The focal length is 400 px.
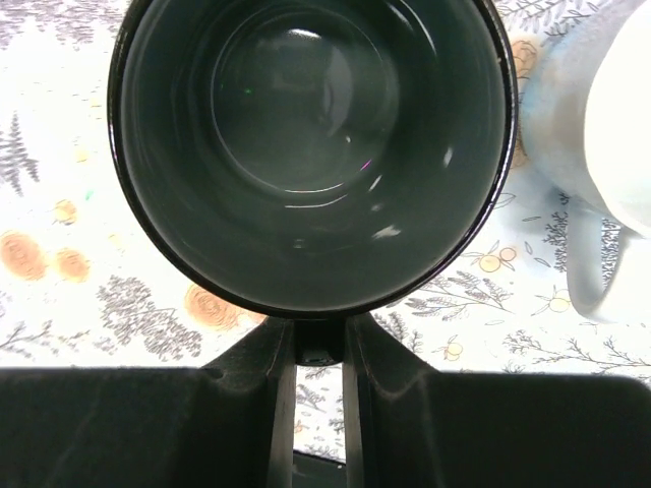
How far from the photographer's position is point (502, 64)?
9.1 centimetres

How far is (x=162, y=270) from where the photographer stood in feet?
0.89

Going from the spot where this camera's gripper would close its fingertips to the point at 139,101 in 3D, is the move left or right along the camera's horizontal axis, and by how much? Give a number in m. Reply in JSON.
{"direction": "left", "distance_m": 0.040}

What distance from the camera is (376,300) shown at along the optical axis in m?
0.11

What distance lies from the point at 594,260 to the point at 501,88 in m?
0.13

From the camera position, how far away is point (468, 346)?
0.25 metres

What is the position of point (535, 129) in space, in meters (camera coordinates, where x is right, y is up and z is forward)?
(0.094, 0.053, 0.178)

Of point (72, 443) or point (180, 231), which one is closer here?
point (72, 443)

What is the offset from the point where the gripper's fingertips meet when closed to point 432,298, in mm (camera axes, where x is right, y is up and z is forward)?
(66, -11, 94)

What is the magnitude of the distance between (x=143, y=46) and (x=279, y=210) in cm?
6.6

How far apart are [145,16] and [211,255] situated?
5.5 centimetres

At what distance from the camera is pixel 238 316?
0.889ft

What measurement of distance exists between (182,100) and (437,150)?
7.5 centimetres

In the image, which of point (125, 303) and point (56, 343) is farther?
point (56, 343)

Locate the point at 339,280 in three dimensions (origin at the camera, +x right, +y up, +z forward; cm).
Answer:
(0.4, -0.9, 11.5)

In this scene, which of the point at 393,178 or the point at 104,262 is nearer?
the point at 393,178

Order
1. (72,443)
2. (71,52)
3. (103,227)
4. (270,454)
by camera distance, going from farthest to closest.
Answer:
(103,227) → (71,52) → (270,454) → (72,443)

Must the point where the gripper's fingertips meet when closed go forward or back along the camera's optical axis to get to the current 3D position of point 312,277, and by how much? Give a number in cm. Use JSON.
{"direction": "back", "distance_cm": 3.3}

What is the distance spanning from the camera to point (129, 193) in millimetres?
91

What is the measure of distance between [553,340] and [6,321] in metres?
0.39

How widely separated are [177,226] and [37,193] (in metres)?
0.23

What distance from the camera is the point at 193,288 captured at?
0.27 meters

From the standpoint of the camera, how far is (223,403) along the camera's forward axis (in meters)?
0.04

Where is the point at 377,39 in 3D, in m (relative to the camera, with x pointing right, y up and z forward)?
(0.017, 0.067, 0.126)

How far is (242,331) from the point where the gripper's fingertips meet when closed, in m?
0.14

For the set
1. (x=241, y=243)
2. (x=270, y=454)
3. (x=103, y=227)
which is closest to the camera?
(x=270, y=454)

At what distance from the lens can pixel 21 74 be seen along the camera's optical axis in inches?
9.50
